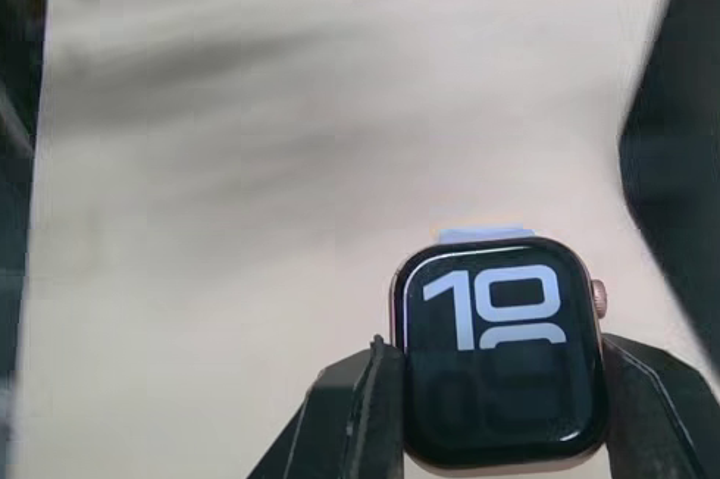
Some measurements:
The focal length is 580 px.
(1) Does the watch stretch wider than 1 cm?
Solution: yes
